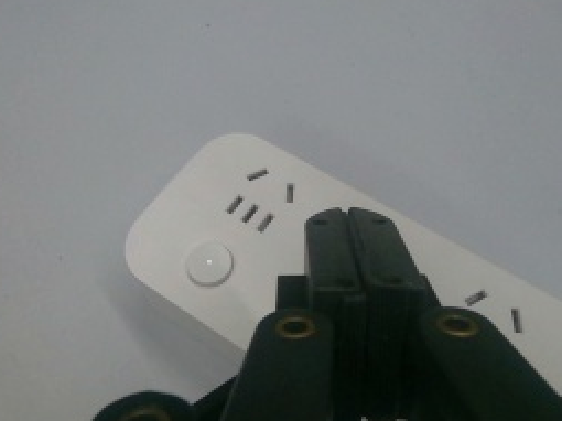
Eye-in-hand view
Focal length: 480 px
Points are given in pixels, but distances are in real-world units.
How far do you reckon the spot at pixel <305, 327> is from the spot at pixel <448, 369>? Straight line: 2.1 cm.
Report the depth value at the spot at pixel <344, 411>. Maybe 7.7 cm.
The round white button @ <208, 263> — depth? Close to 15.2 cm.
Tell me how far into the scene the spot at pixel <137, 320> sits, measured from the camera. Around 17.7 cm.
How far is the spot at pixel <305, 327> from where the picture was taken? The spot at pixel <305, 327> sits about 7.1 cm away.
What's the distance to the spot at pixel <448, 369> from the camera position? About 6.2 cm.
10 cm: is the spot at pixel <188, 358> farther than that from the camera? (Y/N) Y
For this image, determine the depth of the spot at pixel <536, 29>. Around 25.0 cm.
